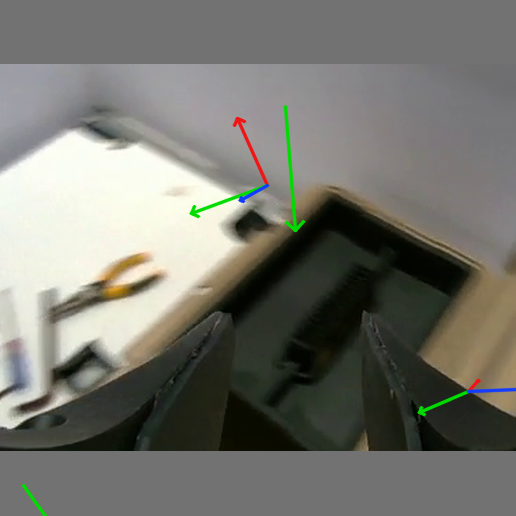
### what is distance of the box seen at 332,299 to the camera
55.7 cm

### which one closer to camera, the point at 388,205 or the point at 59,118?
The point at 388,205

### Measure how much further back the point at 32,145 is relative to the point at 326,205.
36.1 cm

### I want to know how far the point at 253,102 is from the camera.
80.7 cm

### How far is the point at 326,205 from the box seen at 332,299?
14.4 cm

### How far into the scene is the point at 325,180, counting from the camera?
81.1 cm

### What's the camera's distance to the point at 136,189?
92.1 cm

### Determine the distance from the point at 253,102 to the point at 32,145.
45.0 cm

